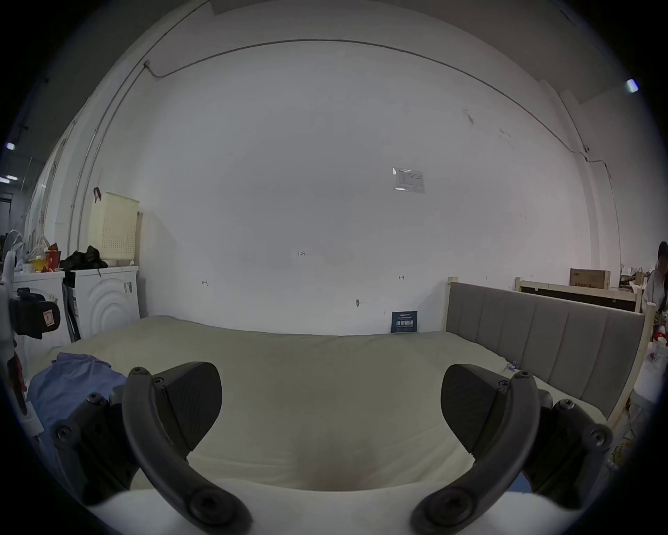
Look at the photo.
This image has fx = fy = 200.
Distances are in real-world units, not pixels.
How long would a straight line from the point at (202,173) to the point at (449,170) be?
177.2 cm

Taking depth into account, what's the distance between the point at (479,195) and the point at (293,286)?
152.5 cm

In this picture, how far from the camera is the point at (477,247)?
120.8 cm

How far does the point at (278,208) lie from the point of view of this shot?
112.0 cm

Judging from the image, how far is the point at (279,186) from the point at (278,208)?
14.1 cm

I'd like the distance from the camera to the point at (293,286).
113.0 cm

